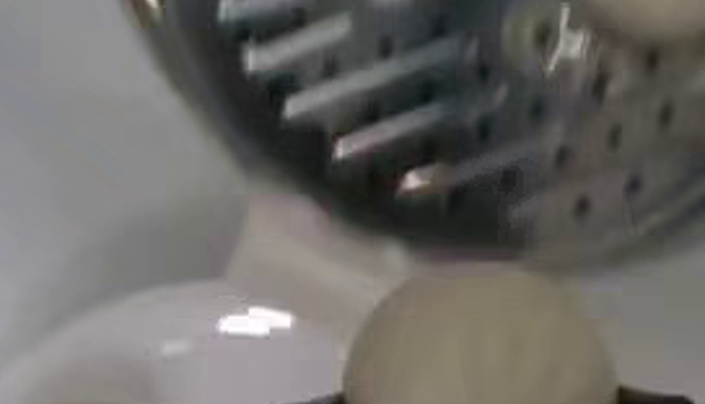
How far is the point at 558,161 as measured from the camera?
0.333m

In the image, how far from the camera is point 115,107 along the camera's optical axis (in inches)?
20.09

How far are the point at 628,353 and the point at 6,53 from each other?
1.314 feet

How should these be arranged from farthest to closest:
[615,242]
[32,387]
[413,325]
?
[32,387], [615,242], [413,325]

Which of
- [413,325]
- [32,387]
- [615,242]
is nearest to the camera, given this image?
[413,325]

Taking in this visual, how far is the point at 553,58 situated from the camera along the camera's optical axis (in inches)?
13.29

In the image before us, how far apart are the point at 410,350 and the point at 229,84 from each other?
0.150 meters

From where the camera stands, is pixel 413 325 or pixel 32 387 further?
pixel 32 387

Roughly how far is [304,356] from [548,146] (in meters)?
0.214

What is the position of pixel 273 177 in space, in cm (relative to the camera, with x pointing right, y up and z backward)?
(-2.7, 0.9, -31.2)

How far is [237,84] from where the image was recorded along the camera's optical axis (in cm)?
33.9

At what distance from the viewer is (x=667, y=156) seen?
0.326 m

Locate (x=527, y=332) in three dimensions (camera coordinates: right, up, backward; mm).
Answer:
(47, -35, -224)

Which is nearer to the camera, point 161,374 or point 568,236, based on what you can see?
point 568,236

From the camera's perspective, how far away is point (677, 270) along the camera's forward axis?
50.0 cm

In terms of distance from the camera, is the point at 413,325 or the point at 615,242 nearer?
the point at 413,325

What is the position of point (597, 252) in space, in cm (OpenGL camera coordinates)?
(9.1, -1.9, -30.6)

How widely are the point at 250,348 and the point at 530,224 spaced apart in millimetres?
215

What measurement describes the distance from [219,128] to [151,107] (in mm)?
205

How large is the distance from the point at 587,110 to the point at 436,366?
0.504ft

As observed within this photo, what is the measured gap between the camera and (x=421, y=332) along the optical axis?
22.9 cm

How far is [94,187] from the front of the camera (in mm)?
507

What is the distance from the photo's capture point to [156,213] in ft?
1.659
